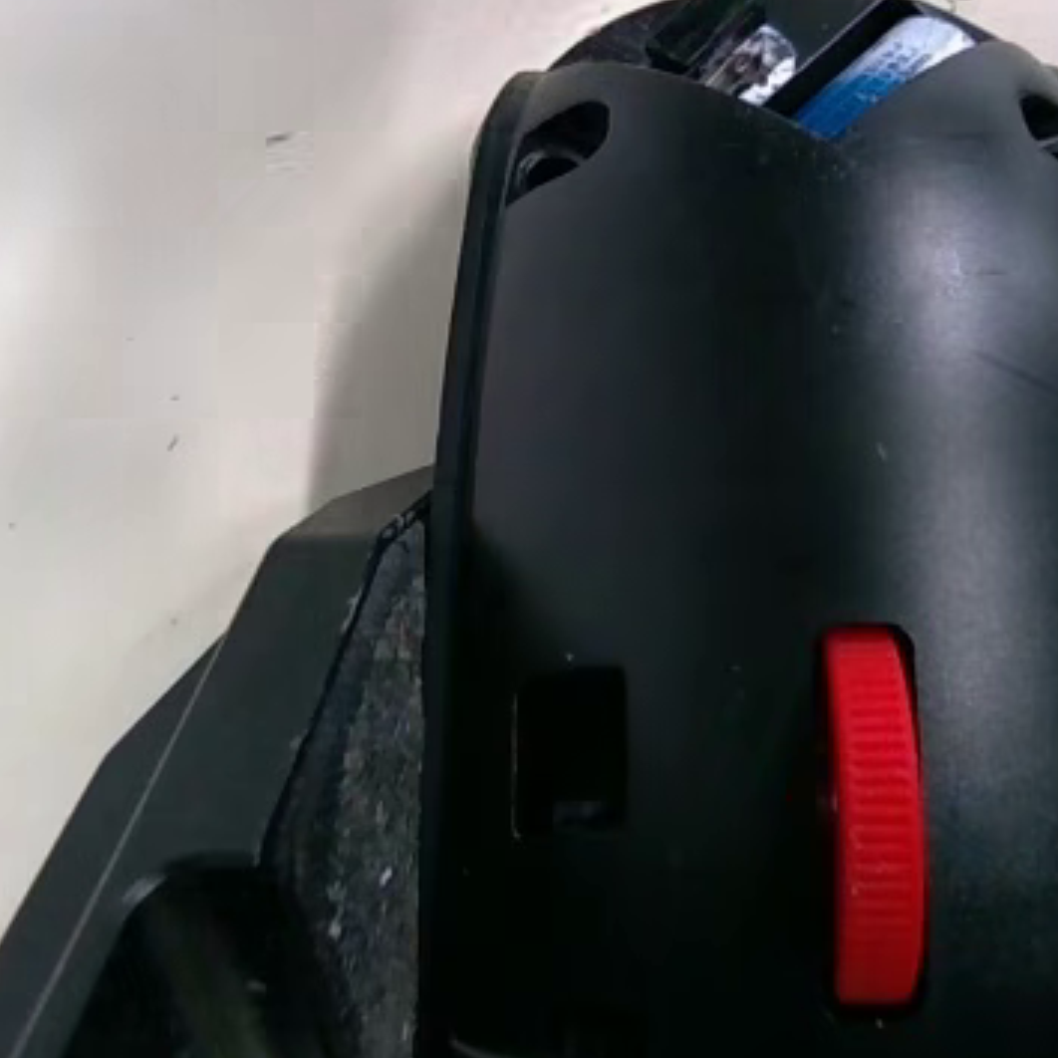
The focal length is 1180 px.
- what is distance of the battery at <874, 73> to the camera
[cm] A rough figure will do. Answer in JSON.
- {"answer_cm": 11}
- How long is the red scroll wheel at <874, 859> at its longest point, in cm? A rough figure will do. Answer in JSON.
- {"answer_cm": 2}
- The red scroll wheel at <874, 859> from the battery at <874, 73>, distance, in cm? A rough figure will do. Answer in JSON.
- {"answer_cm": 7}
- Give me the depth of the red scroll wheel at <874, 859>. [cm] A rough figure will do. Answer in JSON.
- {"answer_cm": 7}
